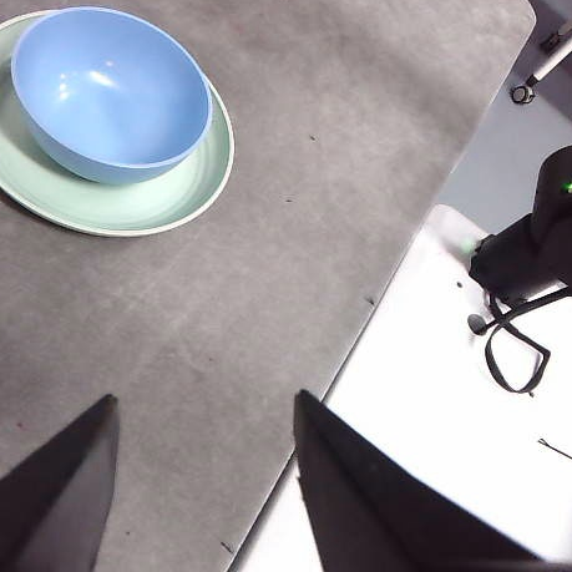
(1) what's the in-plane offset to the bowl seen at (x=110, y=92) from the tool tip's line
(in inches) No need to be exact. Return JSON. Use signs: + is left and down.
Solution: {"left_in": 3, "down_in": -2}
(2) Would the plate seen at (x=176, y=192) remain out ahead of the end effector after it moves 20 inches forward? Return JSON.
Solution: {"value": false}
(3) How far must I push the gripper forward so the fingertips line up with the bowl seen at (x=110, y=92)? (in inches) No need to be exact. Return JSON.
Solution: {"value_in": 14}
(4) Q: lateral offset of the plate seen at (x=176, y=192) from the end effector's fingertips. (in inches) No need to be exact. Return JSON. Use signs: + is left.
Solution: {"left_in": 1}
